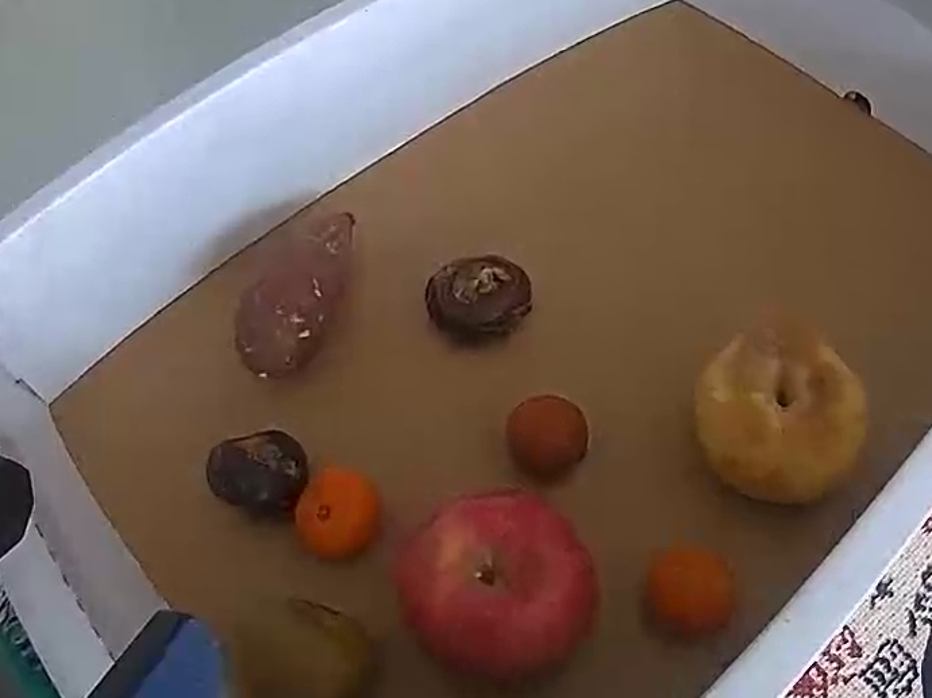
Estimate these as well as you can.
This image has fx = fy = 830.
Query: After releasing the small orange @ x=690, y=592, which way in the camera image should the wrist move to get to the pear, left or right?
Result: Left.
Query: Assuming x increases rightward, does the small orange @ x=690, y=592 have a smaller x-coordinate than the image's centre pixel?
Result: No.
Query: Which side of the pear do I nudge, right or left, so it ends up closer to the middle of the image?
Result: Left.
